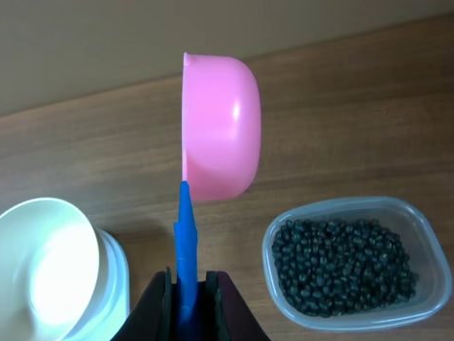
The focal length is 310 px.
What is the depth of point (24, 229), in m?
0.386
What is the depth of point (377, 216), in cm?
33.5
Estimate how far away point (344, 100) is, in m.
0.452
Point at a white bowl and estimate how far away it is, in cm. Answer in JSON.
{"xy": [400, 217], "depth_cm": 31.6}
